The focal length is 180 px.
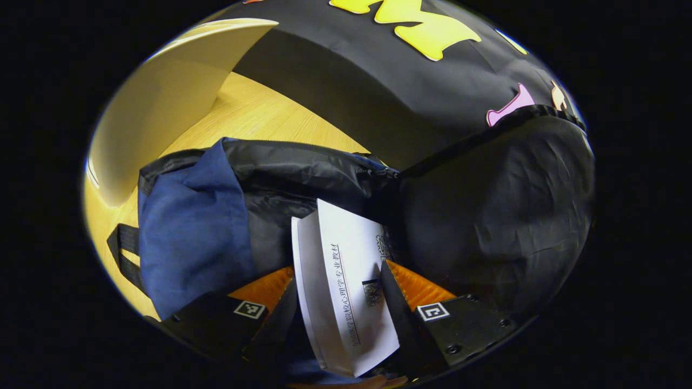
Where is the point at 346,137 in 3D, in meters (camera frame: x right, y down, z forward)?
(0.002, -0.180, 0.430)

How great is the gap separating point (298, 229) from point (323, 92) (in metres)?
0.369

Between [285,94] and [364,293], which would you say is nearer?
[364,293]

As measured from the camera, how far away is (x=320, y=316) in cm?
8.9

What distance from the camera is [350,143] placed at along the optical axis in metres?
0.426

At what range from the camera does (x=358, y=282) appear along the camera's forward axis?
0.113 meters

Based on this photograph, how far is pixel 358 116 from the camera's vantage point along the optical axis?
38.0cm

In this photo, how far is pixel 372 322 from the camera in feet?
0.323

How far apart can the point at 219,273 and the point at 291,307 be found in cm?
5.9

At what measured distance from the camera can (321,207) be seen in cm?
12.4

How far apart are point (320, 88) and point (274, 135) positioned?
19.7 centimetres

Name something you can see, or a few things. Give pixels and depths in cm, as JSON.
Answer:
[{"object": "wooden table", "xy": [254, 113], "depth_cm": 23.8}]

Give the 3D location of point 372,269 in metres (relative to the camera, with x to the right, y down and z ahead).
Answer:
(0.023, 0.069, 0.131)

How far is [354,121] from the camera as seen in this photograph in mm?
394

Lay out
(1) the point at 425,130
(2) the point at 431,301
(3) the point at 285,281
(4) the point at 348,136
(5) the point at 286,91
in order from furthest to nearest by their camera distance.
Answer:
(4) the point at 348,136 > (1) the point at 425,130 > (5) the point at 286,91 > (3) the point at 285,281 > (2) the point at 431,301

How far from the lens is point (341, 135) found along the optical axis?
42.0cm

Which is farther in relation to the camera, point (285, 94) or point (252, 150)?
point (285, 94)

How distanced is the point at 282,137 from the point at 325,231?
222 mm
